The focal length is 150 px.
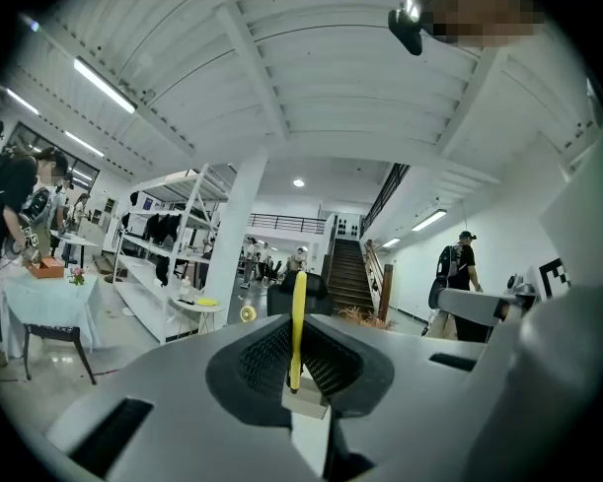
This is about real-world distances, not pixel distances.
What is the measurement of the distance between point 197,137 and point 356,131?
2.548 meters

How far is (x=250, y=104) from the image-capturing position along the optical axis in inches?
55.22

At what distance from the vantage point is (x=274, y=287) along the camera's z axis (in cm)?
109.9

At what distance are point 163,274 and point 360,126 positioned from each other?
8.852 ft

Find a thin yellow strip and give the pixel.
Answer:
(298,295)

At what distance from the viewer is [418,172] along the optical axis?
189.8cm

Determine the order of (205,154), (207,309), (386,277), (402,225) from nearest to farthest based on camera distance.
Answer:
(207,309) → (205,154) → (386,277) → (402,225)

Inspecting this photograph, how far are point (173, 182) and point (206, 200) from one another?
1.929 ft

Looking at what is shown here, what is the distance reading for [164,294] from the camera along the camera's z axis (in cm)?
105.4

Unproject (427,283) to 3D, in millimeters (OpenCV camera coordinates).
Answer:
(3174, 1069, 3040)

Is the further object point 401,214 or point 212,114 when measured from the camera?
point 401,214

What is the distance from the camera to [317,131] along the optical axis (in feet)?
5.697

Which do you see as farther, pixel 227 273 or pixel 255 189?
pixel 255 189

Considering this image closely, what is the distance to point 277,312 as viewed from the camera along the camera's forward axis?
3.325ft

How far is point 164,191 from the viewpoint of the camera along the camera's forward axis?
5.758 ft

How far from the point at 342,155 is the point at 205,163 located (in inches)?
92.62

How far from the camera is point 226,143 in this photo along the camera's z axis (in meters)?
2.108

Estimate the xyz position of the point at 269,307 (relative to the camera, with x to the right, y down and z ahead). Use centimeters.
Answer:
(-23.0, 48.5, 102.7)
